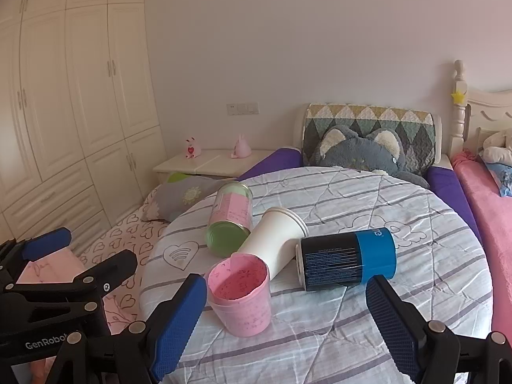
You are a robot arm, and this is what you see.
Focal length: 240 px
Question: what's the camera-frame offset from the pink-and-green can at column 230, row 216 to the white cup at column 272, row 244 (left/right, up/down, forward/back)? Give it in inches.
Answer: right 2.3 inches, down 1.3 inches and back 1.5 inches

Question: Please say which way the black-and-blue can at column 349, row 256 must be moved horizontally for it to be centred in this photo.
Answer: left

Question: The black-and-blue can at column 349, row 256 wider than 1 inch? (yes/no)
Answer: yes

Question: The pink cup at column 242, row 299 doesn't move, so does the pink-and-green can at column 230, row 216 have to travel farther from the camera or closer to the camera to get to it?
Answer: closer

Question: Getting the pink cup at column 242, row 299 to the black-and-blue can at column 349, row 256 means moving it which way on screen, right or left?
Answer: right

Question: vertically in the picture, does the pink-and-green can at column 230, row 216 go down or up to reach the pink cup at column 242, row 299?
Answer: down

